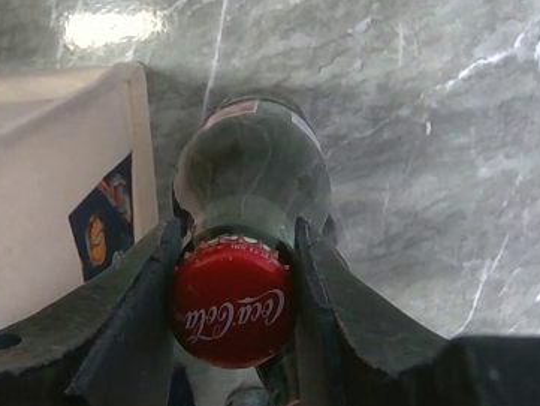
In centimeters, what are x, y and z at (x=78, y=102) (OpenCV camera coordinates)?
(-9.2, -4.8, 27.8)

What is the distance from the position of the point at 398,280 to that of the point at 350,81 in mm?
151

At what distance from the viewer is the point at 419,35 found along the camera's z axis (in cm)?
39.4

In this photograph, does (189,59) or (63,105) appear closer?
(63,105)

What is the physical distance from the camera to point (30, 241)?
0.752 ft

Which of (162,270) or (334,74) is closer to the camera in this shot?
(162,270)

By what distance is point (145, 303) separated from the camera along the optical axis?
9.2cm

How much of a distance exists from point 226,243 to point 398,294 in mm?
345

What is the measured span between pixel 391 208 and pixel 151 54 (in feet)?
0.66

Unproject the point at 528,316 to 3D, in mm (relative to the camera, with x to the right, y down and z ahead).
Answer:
(193, 85, 449)

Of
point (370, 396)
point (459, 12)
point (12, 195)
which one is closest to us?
point (370, 396)

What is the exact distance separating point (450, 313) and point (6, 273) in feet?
1.10

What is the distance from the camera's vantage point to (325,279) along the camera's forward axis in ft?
0.34

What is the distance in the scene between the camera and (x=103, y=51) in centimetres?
39.8

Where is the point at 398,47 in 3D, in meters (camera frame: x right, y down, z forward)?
(0.088, -0.106, 0.396)

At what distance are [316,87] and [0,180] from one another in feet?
0.81

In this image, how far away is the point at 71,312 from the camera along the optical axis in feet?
0.28

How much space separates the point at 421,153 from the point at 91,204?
9.18 inches

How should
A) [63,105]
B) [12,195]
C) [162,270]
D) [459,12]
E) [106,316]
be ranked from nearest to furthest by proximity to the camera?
[106,316]
[162,270]
[12,195]
[63,105]
[459,12]

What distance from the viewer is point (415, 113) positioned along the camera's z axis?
40.8cm

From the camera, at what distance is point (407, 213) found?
428mm

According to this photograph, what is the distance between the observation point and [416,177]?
421mm
